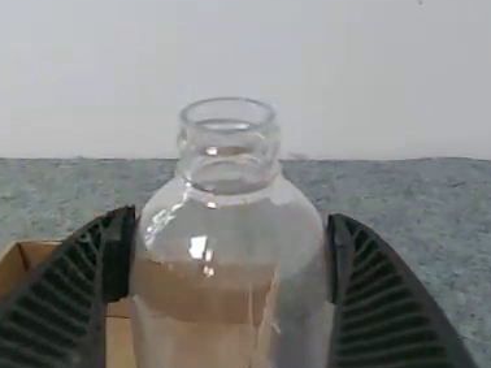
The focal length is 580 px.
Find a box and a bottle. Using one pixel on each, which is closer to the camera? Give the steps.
Box: pixel (8, 268), depth ≈ 32.2 cm
Bottle: pixel (234, 312), depth ≈ 11.2 cm
Depths: 11.2 < 32.2
Closer: bottle
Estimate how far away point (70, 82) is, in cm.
51.2
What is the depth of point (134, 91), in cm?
50.8
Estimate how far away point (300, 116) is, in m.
0.496
